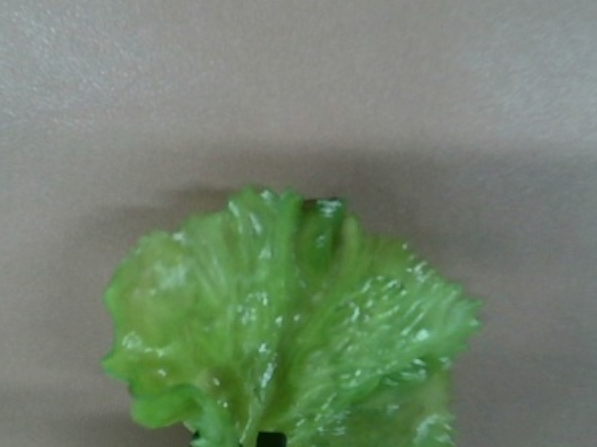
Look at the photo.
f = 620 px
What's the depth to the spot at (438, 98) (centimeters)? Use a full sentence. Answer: The camera sees the spot at (438, 98) at a depth of 16.9 centimeters.
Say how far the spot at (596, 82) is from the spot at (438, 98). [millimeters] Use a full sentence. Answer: A string stretched from the spot at (596, 82) to the spot at (438, 98) would measure 44 millimeters.
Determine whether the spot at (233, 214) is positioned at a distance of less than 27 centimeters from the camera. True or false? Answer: true
